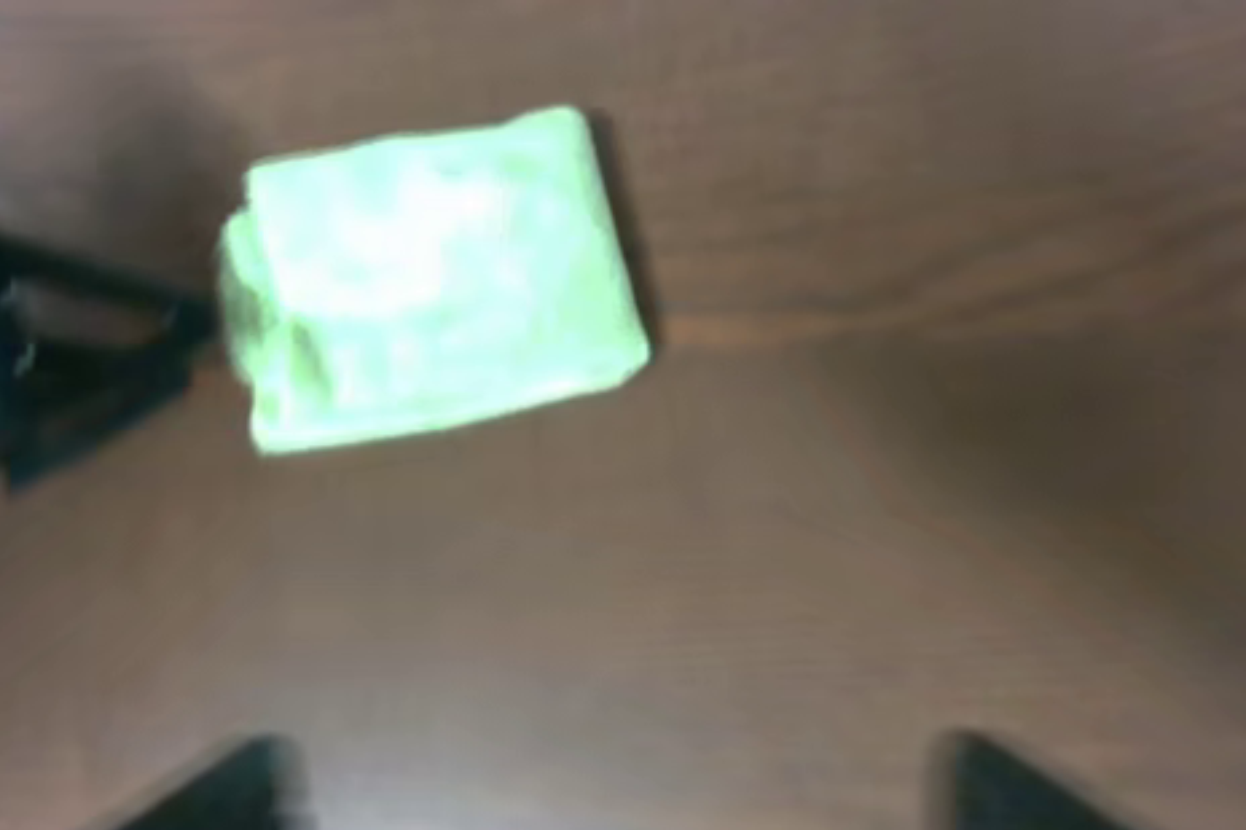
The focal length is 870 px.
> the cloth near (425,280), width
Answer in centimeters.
10.8 centimeters
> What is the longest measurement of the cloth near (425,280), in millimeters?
157 millimeters
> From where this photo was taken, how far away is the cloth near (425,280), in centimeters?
31.6 centimeters
